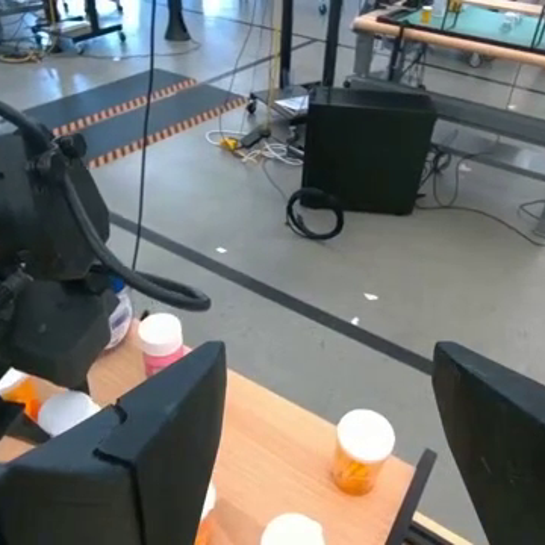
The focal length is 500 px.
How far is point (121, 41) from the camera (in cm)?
471.1
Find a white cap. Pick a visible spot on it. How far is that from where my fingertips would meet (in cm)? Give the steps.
Where the fingertips would meet: at (336, 359), depth ≈ 10.9 cm
White cap: at (364, 430), depth ≈ 39.4 cm
Forward = object depth − fingertip depth = 39.4 − 10.9 = 28.5 cm
Right of the fingertips ≈ 5.0 cm
Down from the fingertips ≈ 10.6 cm
Straight-line distance = √(forward² + right² + down²) = √(28.5² + 5.0² + 10.6²) = 30.8 cm
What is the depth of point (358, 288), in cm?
214.0
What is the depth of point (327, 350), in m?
1.863
